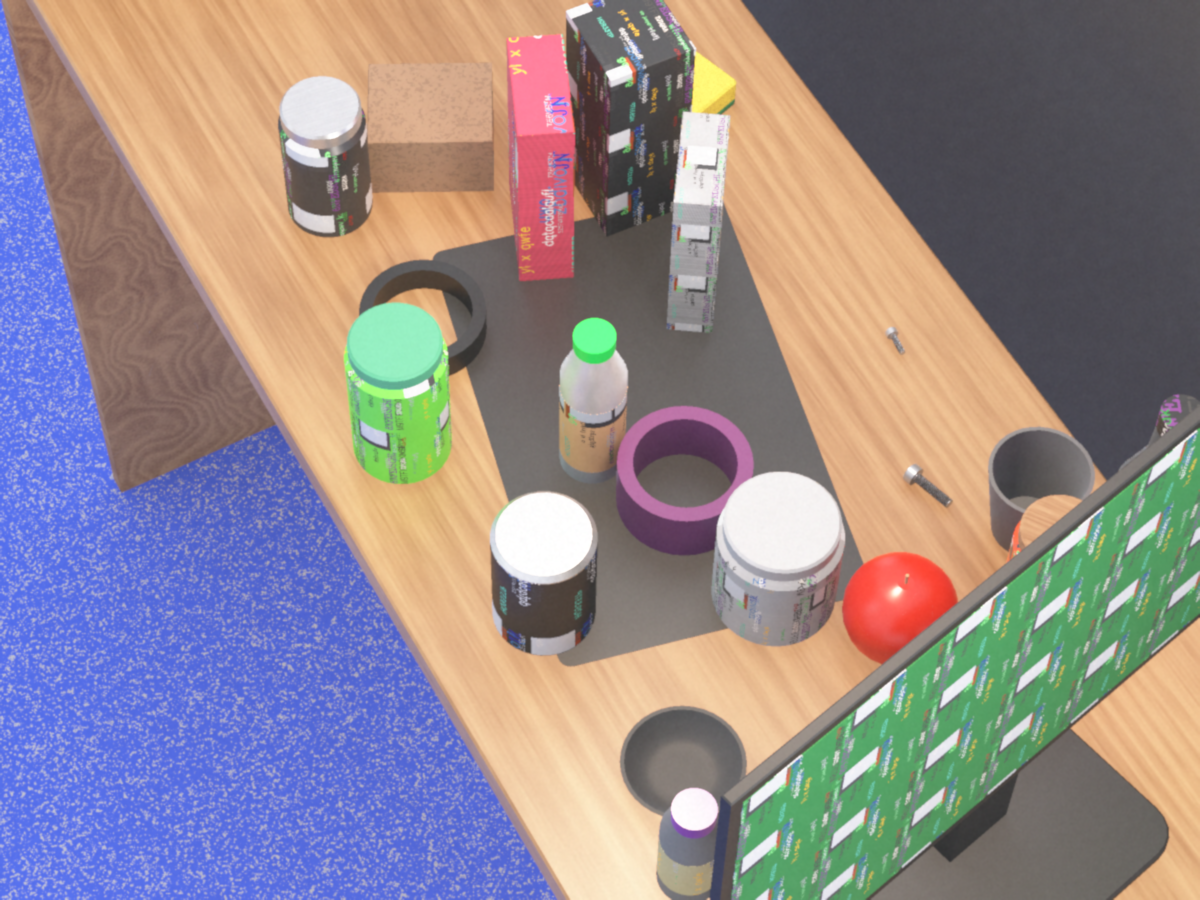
The camera sees the bolt at (894, 338) at a depth of 7.3 ft.
The bottle at (687, 846) is at a depth of 6.3 ft.
The point at (957, 213) has a depth from the camera of 9.1 ft.
From the lens, the bowl at (680, 756) is about 6.7 ft away.
Measured from the camera, the point at (436, 708) is 9.8 ft away.
